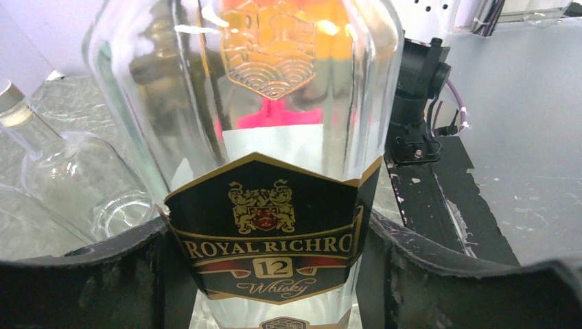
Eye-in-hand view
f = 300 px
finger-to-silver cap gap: 253 mm
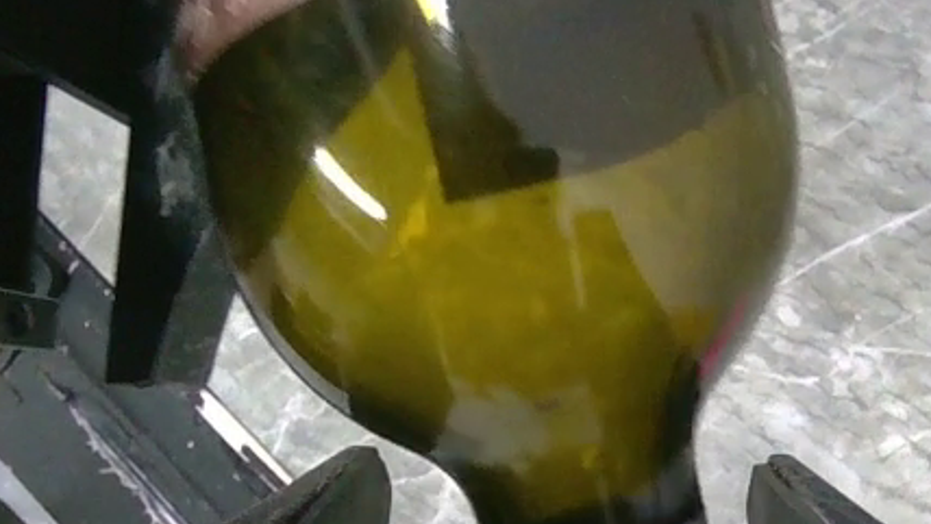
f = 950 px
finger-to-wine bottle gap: 73 mm
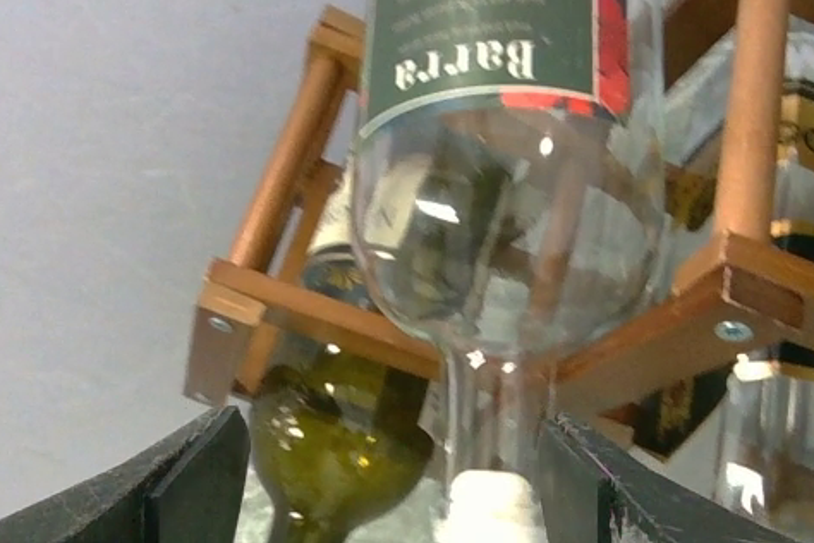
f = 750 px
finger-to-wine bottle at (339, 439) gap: 129 mm
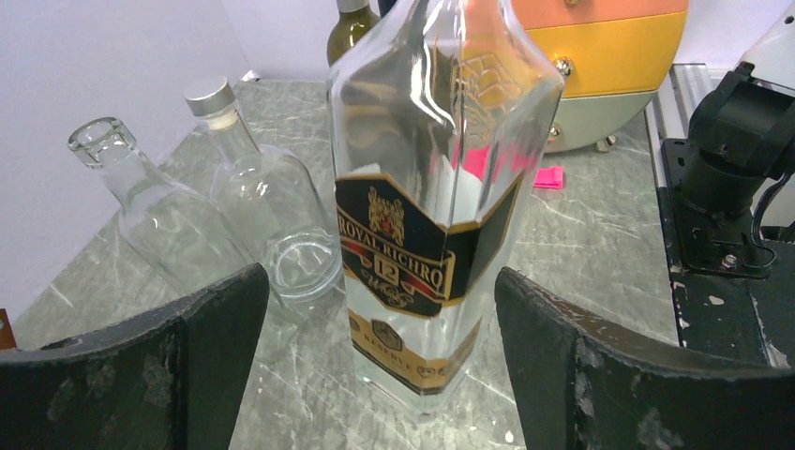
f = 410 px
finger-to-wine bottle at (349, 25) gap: 300 mm
